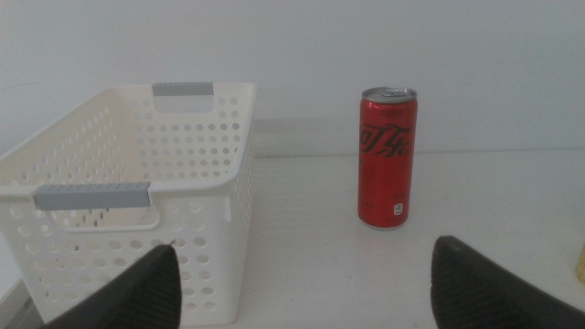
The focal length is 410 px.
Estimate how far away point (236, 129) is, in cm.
51.3
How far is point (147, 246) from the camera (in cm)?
28.9
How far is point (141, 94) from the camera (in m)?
0.49
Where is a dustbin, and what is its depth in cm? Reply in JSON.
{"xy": [137, 201], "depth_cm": 26.5}
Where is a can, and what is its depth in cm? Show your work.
Position in the image: (387, 157)
Edges: (382, 227), (389, 88)
Size in the image = √((389 − 382)² + (227 − 88)²) = 139 px
Physical size ≈ 14.8 cm
Depth = focal length × physical size ÷ size in the image = 410 × 14.8 ÷ 139 = 43.7 cm
